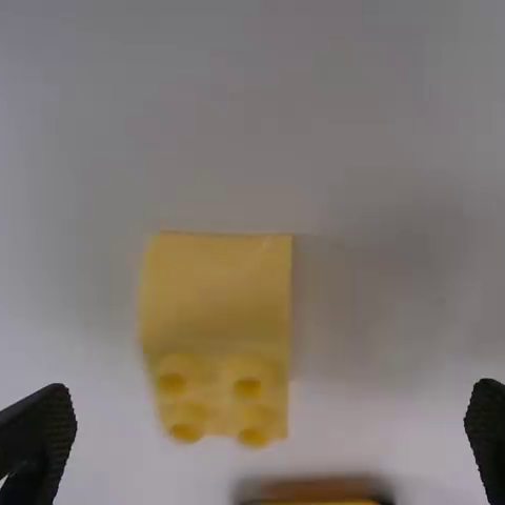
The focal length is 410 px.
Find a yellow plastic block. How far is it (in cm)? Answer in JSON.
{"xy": [215, 299], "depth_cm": 8.5}
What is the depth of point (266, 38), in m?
0.073
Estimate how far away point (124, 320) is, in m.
0.112
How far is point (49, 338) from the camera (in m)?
0.119
